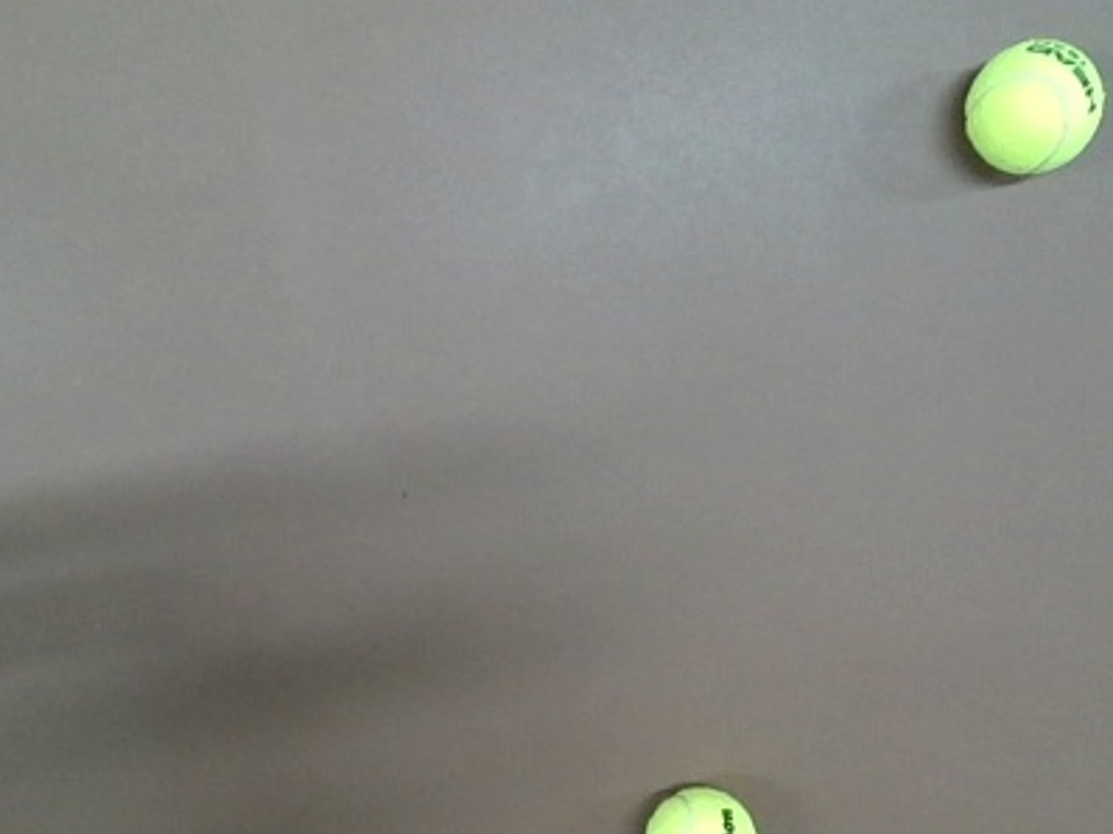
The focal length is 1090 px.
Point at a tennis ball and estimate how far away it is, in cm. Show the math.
Location: (1036, 99)
Edge pixels: (1034, 40), (1034, 172)
Size in the image = 172 - 40 = 132 px
Real size ≈ 6.5 cm
Depth = focal length × real size / size in the image = 1090 × 6.5 / 132 = 53.7 cm
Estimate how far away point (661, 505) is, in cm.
64.4
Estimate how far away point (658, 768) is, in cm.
67.9
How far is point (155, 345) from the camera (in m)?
0.623
